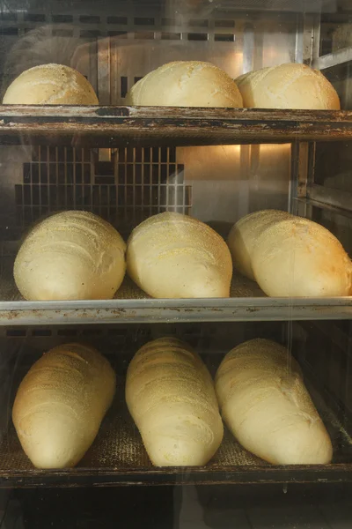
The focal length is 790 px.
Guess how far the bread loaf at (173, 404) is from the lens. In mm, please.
1061 mm
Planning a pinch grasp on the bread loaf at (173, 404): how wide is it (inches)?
4.6 in
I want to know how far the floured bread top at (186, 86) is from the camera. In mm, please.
1030 mm
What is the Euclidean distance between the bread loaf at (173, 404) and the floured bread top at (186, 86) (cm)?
42.0 cm
